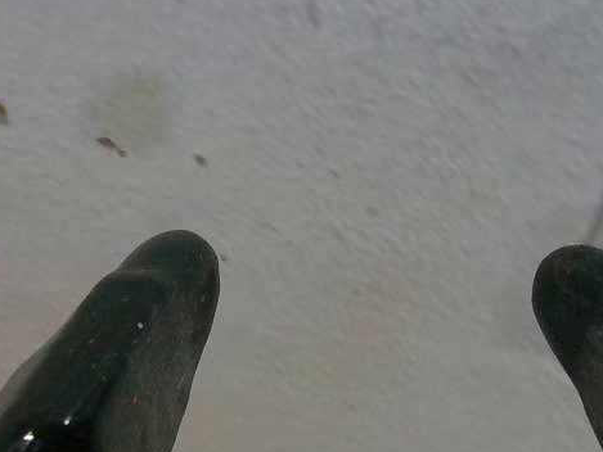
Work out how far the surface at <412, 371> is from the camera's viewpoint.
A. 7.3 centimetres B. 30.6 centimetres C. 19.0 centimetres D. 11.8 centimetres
C

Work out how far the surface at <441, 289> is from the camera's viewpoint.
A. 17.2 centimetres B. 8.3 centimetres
A

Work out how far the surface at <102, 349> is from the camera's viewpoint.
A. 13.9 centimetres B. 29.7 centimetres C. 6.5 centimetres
C

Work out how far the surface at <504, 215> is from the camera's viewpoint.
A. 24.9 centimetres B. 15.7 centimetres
B

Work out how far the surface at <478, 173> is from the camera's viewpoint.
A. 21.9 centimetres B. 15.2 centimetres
B

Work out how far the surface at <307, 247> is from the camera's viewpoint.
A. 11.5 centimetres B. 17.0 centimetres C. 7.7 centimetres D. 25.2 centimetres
B

